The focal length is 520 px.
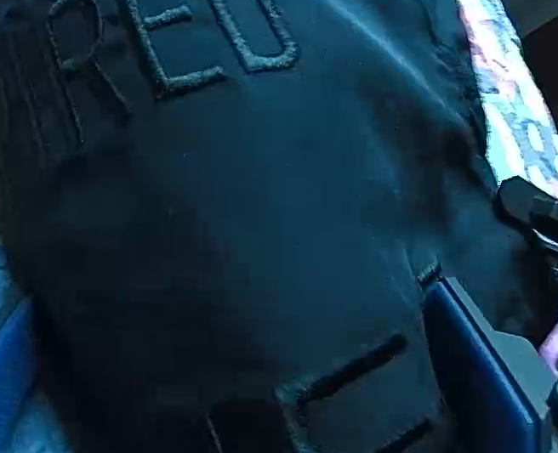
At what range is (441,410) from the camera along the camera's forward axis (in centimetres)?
11.0

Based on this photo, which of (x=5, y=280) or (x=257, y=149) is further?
(x=5, y=280)

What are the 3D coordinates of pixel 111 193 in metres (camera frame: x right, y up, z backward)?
(-0.033, 0.006, -0.101)

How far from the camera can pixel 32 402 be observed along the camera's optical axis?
11.7cm

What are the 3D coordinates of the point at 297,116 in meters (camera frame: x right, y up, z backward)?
(0.004, 0.022, -0.107)

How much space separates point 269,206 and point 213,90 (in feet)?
0.082

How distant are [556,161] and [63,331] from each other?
2.237ft

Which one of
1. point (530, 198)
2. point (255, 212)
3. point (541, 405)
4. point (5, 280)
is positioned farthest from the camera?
point (530, 198)

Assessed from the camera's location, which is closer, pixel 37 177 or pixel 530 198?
pixel 37 177

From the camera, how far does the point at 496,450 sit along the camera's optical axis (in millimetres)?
85

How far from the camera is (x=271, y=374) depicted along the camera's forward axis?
0.096 m

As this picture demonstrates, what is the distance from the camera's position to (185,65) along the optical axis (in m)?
0.100

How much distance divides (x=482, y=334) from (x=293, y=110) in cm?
5.9

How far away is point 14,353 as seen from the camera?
9.8 centimetres

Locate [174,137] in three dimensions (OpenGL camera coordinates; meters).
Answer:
(-0.020, 0.017, -0.098)

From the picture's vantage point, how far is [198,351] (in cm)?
9.9

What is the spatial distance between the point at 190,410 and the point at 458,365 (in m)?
0.055

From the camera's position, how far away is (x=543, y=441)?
7.2 cm

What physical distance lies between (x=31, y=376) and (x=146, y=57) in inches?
3.00

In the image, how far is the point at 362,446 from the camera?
0.329 ft

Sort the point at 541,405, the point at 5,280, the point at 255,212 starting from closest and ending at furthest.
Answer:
the point at 541,405 → the point at 255,212 → the point at 5,280

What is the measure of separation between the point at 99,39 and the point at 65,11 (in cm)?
1.2

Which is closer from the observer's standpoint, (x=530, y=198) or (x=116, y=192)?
(x=116, y=192)
